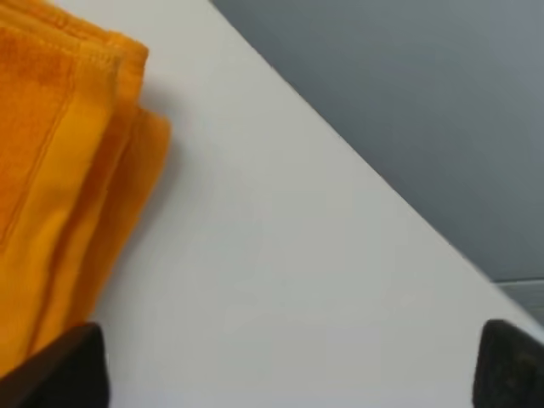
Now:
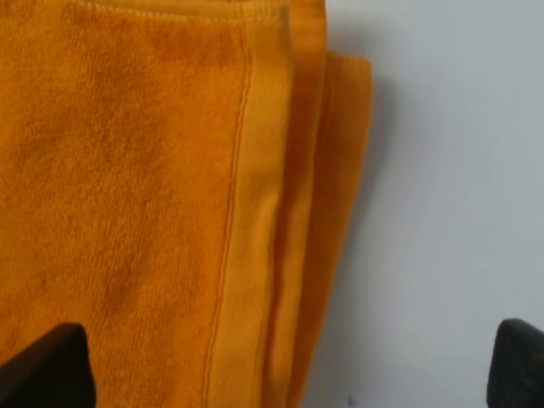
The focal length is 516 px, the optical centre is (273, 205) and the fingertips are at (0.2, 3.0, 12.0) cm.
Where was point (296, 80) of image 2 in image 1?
[110, 122]
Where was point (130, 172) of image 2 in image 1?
out of view
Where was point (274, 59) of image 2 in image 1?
[97, 97]
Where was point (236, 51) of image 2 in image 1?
[61, 77]
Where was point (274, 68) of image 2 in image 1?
[95, 105]
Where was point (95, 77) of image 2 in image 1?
out of view
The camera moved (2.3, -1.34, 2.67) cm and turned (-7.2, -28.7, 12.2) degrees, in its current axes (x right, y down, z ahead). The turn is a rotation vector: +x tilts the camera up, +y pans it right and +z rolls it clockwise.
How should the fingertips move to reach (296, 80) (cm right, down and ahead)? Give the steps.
Same point in image 1: (110, 122)
Lens distortion: small
With the camera's turn undone = (110, 122) rotated by (7.2, 28.7, -12.2) degrees = (352, 66)
Shift in x = 352 − 296 = 56 px
Pixels from centre = 352 − 273 = 79 px
Depth = (focal length × move right − pixels from centre × move ahead) ÷ shift = (516 × 2.3 − 79 × 2.67) ÷ 56 = (1186.8 − 210.93) ÷ 56 = 975.87 ÷ 56 = 17.4 cm
Right of the camera = (x − centre x) × depth ÷ focal length = (296 − 273) × 17.4 ÷ 516 = 0.8 cm
Down from the camera = (y − centre y) × depth ÷ focal length = (80 − 205) × 17.4 ÷ 516 = -4.2 cm
From the fingertips = (right, down, depth) − fingertips = (0.8, -4.2, 17.4) − (0.2, 3.0, 12.0) = (0.6, -7.2, 5.4) cm
Between the fingers? no
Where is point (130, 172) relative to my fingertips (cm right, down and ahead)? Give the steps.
Same point in image 1: out of view, so can't triangulate
Depth by eye ≈ 18.9 cm
Right of the camera = (x − centre x) × depth ÷ focal length = (130 − 273) × 18.9 ÷ 516 = -5.2 cm
Down from the camera = (y − centre y) × depth ÷ focal length = (172 − 205) × 18.9 ÷ 516 = -1.2 cm
From the fingertips = (right, down, depth) − fingertips = (-5.2, -1.2, 18.9) − (0.2, 3.0, 12.0) = (-5.4, -4.2, 6.9) cm
Between the fingers? no
